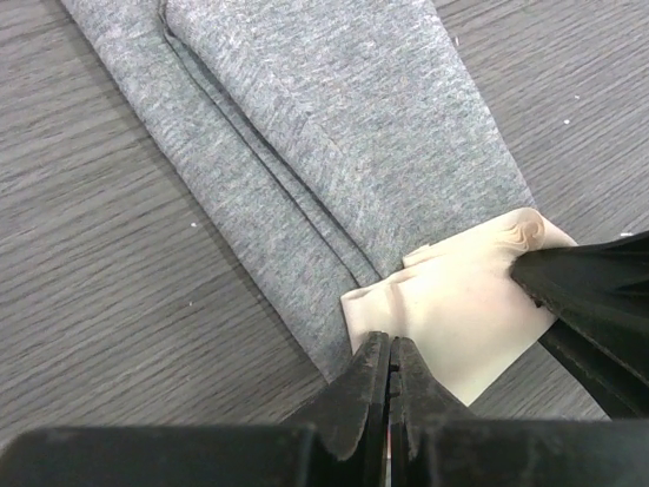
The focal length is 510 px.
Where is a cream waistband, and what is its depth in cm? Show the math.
Position in the image: (462, 313)
Opposite edges: (431, 244), (509, 367)
Apparent size = sqrt((509 - 431)**2 + (367 - 244)**2) = 146 px
Real size ~ 4.4 cm
Depth = focal length * real size / apparent size = 510 * 4.4 / 146 = 15.4 cm
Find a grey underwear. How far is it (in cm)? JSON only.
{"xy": [344, 142], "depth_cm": 14.6}
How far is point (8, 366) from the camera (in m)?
0.12
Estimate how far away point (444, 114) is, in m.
0.16
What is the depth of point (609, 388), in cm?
12.6
